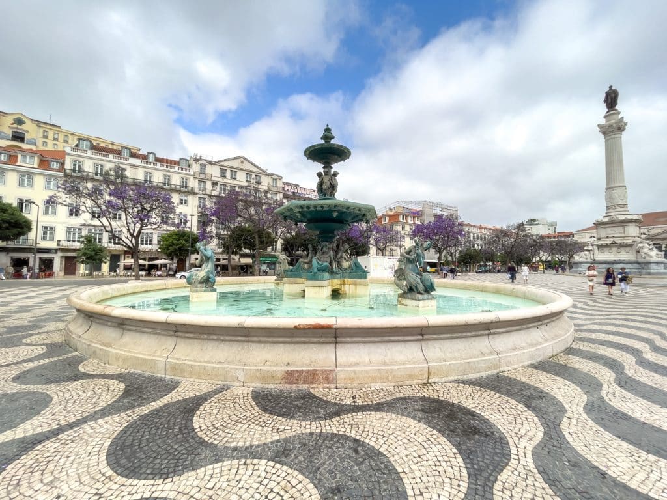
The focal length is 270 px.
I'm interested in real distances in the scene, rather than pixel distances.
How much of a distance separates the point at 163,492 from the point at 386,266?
24.9 meters

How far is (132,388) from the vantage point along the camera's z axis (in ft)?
11.0

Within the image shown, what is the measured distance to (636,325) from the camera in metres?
6.93

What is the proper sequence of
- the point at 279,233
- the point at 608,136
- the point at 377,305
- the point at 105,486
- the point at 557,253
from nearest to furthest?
the point at 105,486 → the point at 377,305 → the point at 608,136 → the point at 279,233 → the point at 557,253

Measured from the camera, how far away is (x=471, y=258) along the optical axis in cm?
5662

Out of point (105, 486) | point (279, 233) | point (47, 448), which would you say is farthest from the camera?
point (279, 233)

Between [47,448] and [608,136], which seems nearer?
[47,448]

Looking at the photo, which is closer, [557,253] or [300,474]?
[300,474]

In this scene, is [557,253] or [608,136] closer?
[608,136]

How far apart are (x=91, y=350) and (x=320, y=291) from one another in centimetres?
511

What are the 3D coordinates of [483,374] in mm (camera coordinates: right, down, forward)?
(2079, 1718, 3795)

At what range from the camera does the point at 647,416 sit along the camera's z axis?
2816 mm

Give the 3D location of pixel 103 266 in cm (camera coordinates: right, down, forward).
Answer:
(-3286, 238, 3922)

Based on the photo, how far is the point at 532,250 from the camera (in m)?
62.4

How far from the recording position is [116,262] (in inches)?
1598

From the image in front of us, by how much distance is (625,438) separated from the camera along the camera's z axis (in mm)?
2443

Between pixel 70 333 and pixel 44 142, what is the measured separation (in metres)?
72.4

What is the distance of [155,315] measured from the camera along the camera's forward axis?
3877 millimetres

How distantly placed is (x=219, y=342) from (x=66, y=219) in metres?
48.9

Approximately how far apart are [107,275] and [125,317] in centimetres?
4392

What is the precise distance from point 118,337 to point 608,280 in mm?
19345

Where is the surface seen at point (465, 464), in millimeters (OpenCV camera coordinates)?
(1023, 1664, 2125)

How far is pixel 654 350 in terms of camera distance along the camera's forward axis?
16.4ft
